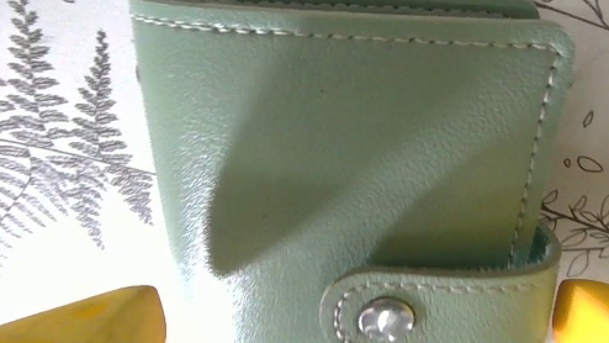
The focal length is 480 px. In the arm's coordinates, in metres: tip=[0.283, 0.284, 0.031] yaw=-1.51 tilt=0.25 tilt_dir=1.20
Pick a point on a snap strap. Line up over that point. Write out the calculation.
Snap strap: at (381, 314)
Going straight down, the gripper lands at: (359, 306)
Offset right in the picture ≈ 0.006 m
Offset up in the picture ≈ 0.008 m
Picture right, in the arm's axes = (cos(yaw), sin(yaw)) = (cos(-1.51), sin(-1.51)) = (0.061, -0.998)
Picture up, in the arm's axes = (-sin(yaw), cos(yaw)) = (0.998, 0.061)
Move = offset right * picture right + offset up * picture up = 0.006 * (0.061, -0.998) + 0.008 * (0.998, 0.061) = (0.008, -0.006) m
Goal = tip + move = (0.283, 0.284) + (0.008, -0.006) = (0.291, 0.278) m
Length of the move = sqrt(0.008^2 + (-0.006)^2) = 0.010 m
Lined up to begin with (within 0.02 m)? 0.010 < 0.02, so yes
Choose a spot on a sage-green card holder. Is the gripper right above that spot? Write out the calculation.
Sage-green card holder: at (351, 138)
Going straight down, the gripper lands at: (359, 306)
Offset right in the picture ≈ 0.000 m
Offset up in the picture ≈ 0.037 m
Picture right, in the arm's axes = (cos(yaw), sin(yaw)) = (cos(-1.51), sin(-1.51)) = (0.061, -0.998)
Picture up, in the arm's axes = (-sin(yaw), cos(yaw)) = (0.998, 0.061)
Move = offset right * picture right + offset up * picture up = 0.000 * (0.061, -0.998) + 0.037 * (0.998, 0.061) = (0.037, 0.002) m
Goal = tip + move = (0.283, 0.284) + (0.037, 0.002) = (0.320, 0.286) m
Length of the move = sqrt(0.037^2 + 0.002^2) = 0.037 m
Lined up (within 0.02 m)? 0.037 >= 0.02, so no
